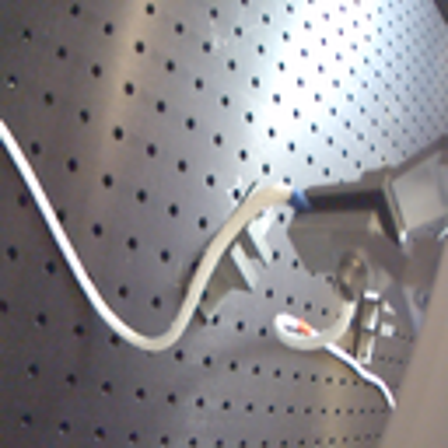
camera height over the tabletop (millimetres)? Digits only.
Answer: 230
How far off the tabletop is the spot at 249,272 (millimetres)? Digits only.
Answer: 28
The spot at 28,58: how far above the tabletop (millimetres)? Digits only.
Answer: 0
